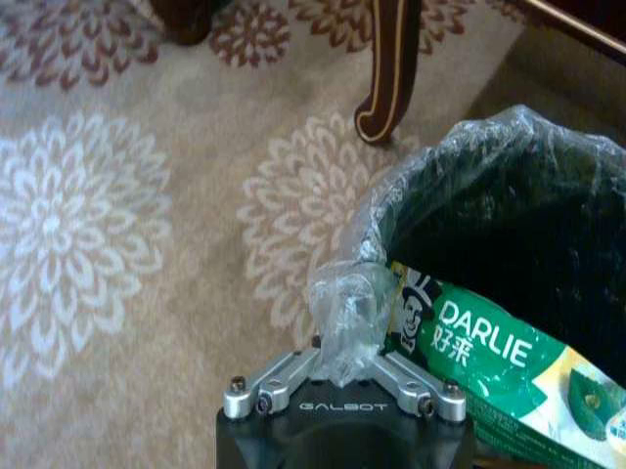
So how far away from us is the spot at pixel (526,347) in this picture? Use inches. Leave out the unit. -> 7.0
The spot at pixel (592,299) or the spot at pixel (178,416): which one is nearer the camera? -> spot at pixel (592,299)
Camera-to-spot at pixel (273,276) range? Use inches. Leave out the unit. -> 23.3
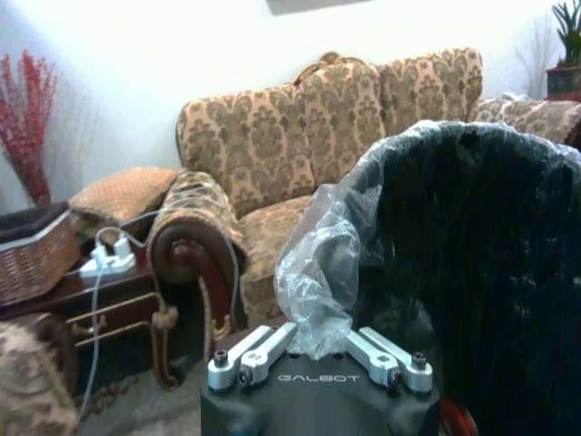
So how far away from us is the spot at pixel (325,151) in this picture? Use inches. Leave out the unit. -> 74.0
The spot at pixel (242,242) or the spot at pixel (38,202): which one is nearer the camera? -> spot at pixel (242,242)
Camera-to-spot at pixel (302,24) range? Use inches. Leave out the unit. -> 78.8
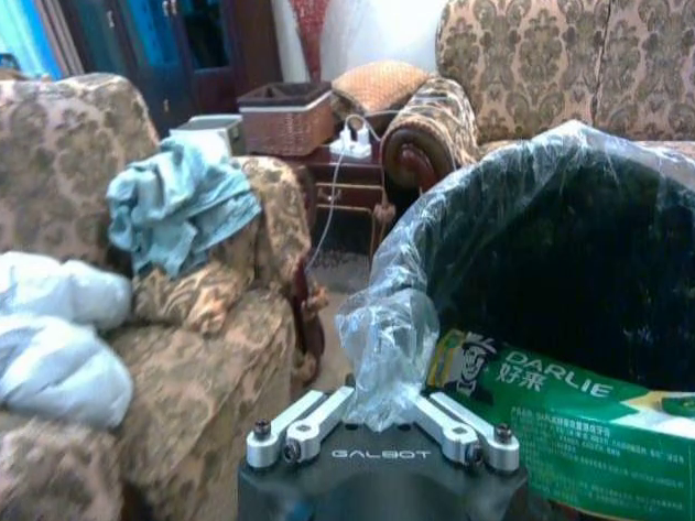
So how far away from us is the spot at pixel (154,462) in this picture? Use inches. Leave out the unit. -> 31.7
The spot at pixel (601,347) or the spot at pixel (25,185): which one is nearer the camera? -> spot at pixel (601,347)
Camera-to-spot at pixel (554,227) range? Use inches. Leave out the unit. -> 9.4
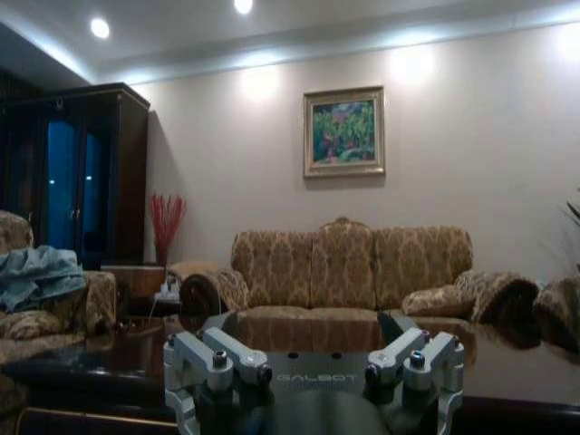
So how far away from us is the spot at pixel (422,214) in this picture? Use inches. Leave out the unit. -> 109.1
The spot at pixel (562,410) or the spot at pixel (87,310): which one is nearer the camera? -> spot at pixel (562,410)
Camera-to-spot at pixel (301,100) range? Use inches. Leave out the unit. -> 122.1
